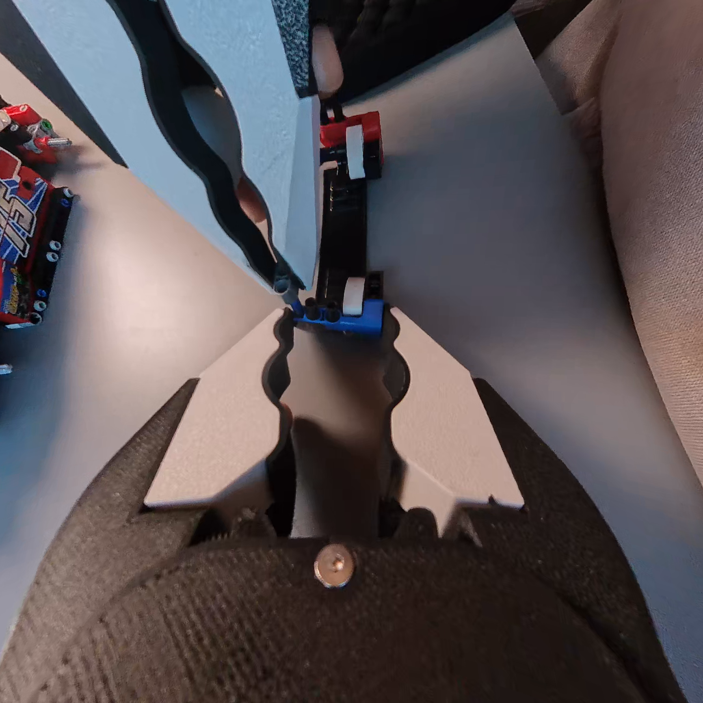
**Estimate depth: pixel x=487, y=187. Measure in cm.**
Roughly 17.1 cm

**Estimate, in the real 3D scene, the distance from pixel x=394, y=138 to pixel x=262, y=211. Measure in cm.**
Roughly 10.1 cm

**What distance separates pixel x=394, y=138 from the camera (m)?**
Roughly 0.187 m

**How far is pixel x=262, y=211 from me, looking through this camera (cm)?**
Roughly 13.9 cm

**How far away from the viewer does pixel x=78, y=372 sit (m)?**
Roughly 0.167 m

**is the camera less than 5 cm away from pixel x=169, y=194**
No

